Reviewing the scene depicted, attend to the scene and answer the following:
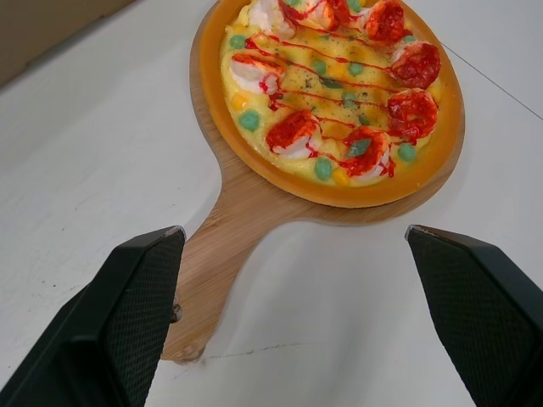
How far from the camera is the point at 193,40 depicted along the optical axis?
0.240 meters

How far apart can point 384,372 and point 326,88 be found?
18.2 cm

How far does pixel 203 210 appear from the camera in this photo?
0.205 metres

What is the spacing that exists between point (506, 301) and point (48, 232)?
0.691 feet

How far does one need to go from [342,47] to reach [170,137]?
0.440 ft

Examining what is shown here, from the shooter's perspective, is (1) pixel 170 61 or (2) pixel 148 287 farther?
(1) pixel 170 61

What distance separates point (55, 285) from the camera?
0.179 meters

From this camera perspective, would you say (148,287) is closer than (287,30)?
Yes

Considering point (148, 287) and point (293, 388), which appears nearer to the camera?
point (148, 287)

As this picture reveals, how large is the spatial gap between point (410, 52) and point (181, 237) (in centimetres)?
21.2

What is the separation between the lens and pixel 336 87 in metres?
0.221

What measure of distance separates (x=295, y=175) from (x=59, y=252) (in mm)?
140

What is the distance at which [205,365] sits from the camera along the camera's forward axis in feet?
0.586

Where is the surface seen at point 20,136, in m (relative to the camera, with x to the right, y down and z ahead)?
(-0.153, -0.041, 0.199)

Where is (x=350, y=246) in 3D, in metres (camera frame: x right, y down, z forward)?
(0.051, 0.027, 0.217)

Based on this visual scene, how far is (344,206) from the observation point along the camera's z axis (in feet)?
0.651

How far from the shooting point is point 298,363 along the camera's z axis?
0.190m

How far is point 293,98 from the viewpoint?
0.690 feet

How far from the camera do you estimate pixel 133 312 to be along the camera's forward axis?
0.066 meters

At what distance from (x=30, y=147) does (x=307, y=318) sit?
0.643 feet

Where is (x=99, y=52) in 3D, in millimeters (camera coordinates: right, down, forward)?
(-119, -104, 226)
